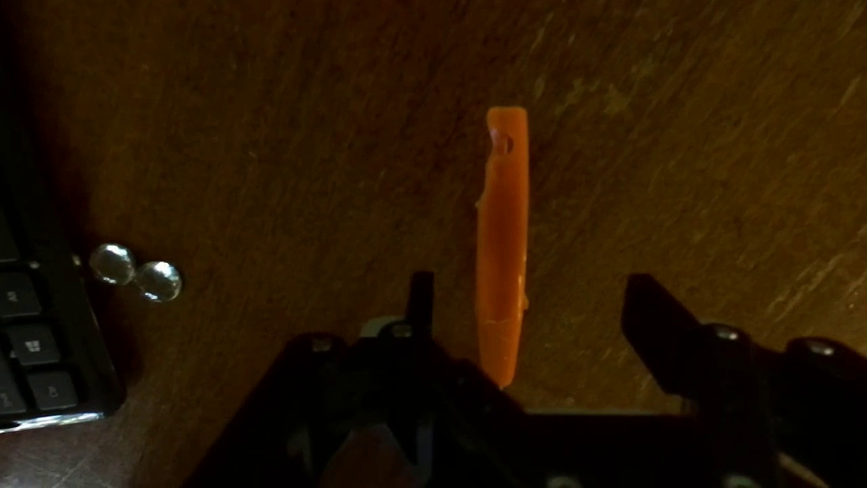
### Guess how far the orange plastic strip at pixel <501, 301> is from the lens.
0.179 metres

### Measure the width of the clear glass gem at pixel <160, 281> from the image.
0.019 metres

